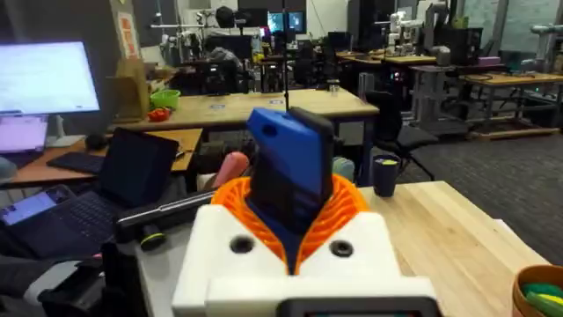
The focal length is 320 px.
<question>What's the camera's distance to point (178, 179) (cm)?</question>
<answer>The z-distance from the camera to point (178, 179) is 127.7 centimeters.</answer>
